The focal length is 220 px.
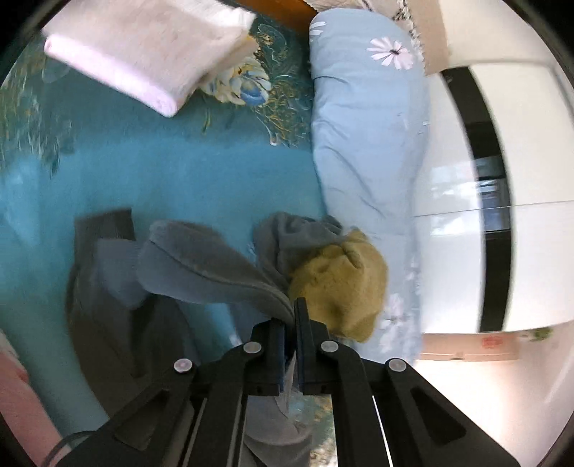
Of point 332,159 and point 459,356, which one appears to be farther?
point 459,356

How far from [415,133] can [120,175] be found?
2.338 ft

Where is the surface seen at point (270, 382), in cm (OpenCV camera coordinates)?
(-0.5, 4.4, 6.4)

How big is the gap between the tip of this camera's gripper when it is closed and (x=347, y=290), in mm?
189

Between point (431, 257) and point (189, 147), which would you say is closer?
point (189, 147)

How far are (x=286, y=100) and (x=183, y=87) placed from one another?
0.304m

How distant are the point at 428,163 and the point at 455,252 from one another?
0.668 m

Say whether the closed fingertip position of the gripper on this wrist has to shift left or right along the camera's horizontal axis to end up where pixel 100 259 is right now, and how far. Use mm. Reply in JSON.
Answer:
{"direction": "left", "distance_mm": 158}

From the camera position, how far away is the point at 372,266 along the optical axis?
1.098 ft

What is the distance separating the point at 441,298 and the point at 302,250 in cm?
167.6

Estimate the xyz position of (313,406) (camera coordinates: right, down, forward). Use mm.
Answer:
(66, 362, 415)

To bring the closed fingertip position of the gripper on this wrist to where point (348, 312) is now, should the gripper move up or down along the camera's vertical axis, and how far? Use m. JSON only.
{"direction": "down", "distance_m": 0.056}

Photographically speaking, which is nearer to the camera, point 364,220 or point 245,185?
point 245,185

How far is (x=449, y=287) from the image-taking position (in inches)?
53.38

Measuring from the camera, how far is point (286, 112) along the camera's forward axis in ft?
1.352

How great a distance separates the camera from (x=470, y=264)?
121.3 cm

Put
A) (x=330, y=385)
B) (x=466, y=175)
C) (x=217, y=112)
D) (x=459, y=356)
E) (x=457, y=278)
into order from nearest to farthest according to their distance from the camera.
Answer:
1. (x=330, y=385)
2. (x=217, y=112)
3. (x=466, y=175)
4. (x=457, y=278)
5. (x=459, y=356)

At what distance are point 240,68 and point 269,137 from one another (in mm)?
165

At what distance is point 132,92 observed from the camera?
0.175 metres

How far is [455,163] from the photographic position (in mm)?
1039

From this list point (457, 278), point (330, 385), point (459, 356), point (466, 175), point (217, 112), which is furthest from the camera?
point (459, 356)

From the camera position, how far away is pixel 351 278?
29.8 cm

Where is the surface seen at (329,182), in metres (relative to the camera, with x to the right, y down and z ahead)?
(0.105, -0.156, 0.494)

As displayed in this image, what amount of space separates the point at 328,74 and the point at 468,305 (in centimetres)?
185.6

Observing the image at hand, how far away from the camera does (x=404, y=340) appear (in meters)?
0.770

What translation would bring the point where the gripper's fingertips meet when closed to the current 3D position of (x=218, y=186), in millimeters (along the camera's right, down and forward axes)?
(-94, -124, 165)

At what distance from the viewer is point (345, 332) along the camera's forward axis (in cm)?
32.4
